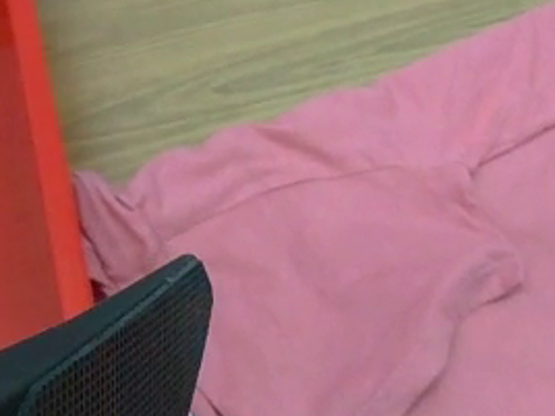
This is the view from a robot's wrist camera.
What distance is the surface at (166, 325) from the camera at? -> 13.3 cm
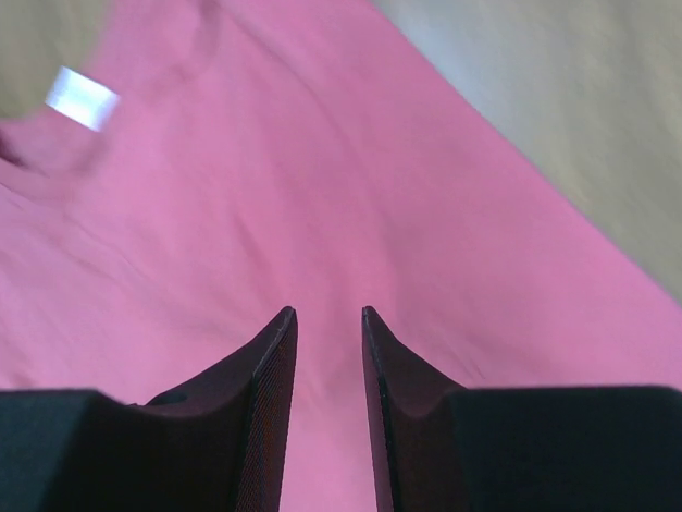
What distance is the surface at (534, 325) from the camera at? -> 20.7 cm
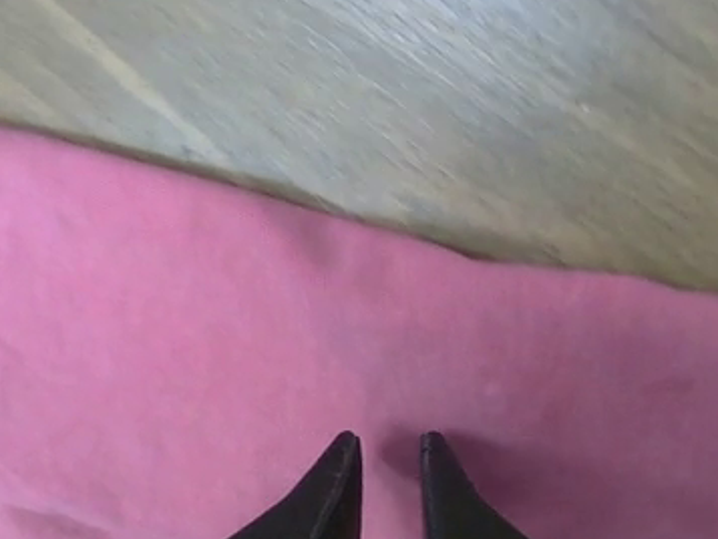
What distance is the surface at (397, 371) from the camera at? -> 15.5 cm
